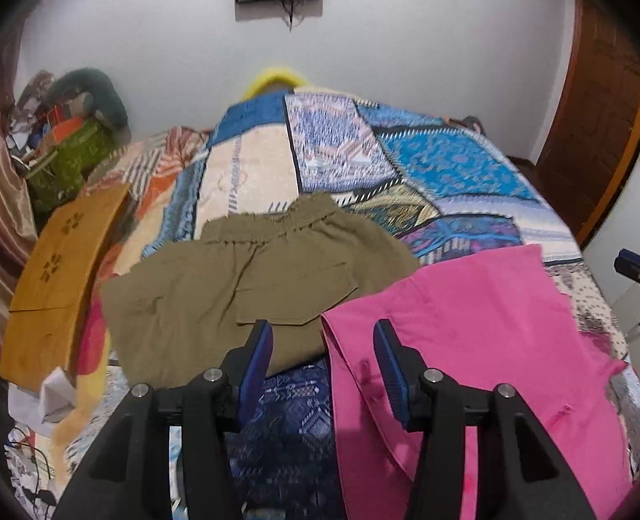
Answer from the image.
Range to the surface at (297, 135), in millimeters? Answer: 452 mm
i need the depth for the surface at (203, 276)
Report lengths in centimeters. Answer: 25.7 cm
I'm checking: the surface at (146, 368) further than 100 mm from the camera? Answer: yes
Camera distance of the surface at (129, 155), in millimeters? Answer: 640 mm
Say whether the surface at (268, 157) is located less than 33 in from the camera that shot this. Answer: yes
